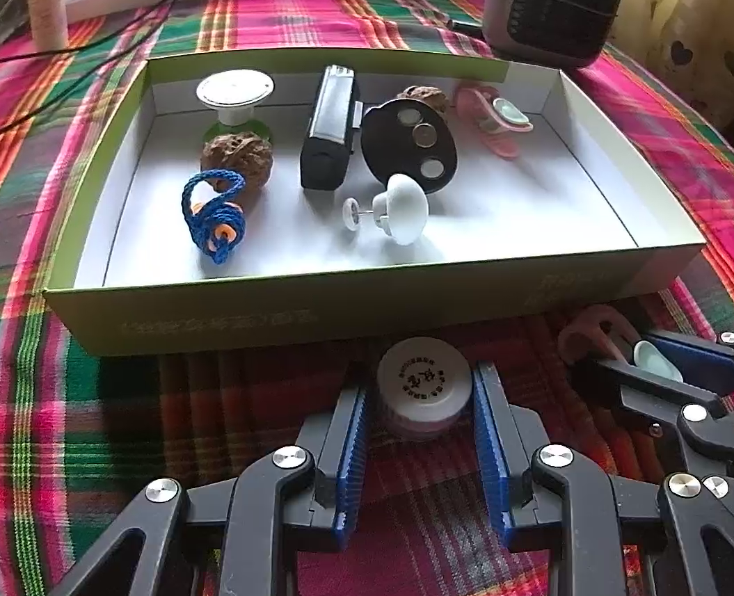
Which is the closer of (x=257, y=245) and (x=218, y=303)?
(x=218, y=303)

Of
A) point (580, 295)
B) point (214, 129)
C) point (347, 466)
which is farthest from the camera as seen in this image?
point (214, 129)

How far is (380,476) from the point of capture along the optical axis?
0.382 ft

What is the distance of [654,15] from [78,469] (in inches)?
37.21

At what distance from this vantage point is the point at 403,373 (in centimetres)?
11.5

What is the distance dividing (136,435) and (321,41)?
28.3 centimetres

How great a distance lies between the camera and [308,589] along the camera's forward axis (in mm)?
96

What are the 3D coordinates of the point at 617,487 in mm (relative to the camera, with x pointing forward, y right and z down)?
(68, 47, 39)

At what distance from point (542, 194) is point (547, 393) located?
0.106 metres

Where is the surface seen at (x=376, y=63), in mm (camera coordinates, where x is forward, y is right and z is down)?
(200, 2, -122)

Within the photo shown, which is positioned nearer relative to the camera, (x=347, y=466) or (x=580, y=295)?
(x=347, y=466)

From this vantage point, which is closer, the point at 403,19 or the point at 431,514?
the point at 431,514

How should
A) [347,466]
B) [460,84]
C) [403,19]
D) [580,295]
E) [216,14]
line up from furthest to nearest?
1. [403,19]
2. [216,14]
3. [460,84]
4. [580,295]
5. [347,466]

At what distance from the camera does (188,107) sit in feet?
0.658

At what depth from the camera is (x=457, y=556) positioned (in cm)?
10.4

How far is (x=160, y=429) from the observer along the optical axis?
0.116m

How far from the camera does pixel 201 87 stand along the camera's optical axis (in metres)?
0.162

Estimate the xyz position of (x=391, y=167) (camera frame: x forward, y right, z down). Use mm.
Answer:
(172, 10, -54)

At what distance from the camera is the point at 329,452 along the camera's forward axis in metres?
0.084

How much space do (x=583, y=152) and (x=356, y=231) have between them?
0.146 m

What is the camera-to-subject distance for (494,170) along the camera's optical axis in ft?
0.657

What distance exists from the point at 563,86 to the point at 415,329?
7.31 inches
